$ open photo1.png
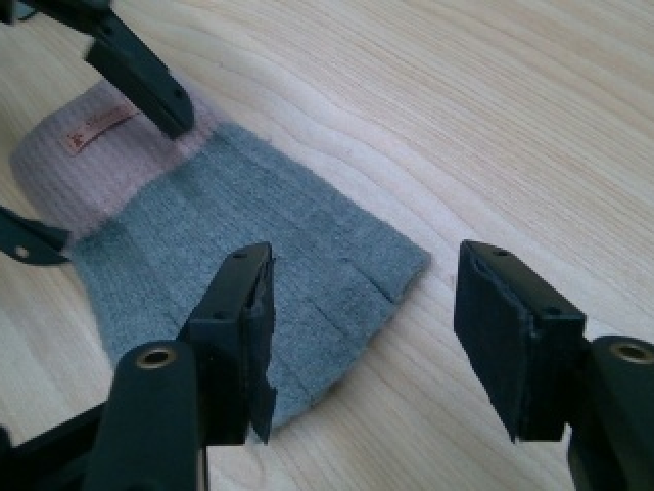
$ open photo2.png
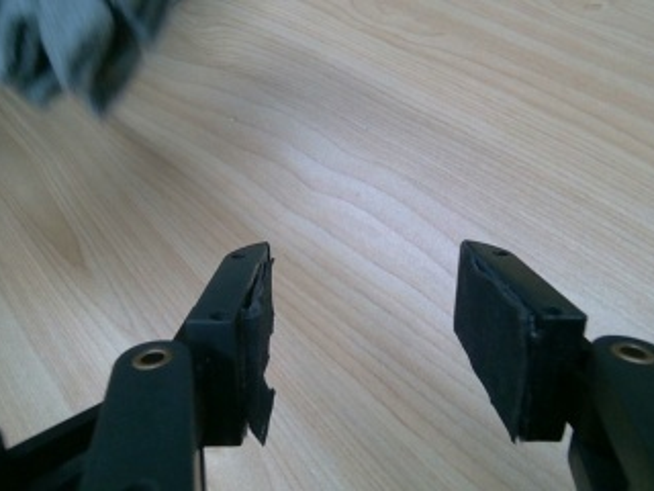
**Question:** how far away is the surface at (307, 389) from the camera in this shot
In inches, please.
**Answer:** ~6.9 inches.

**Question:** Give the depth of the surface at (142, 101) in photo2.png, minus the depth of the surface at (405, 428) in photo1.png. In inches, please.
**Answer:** 4.8 inches.

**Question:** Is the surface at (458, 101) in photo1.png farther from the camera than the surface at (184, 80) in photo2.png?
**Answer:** No.

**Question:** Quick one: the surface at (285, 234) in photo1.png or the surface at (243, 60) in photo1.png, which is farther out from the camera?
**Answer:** The surface at (243, 60) in photo1.png.

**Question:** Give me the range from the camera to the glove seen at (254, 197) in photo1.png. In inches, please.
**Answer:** ~7.1 inches.

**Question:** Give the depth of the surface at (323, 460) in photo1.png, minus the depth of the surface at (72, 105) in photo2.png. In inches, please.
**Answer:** -5.3 inches.

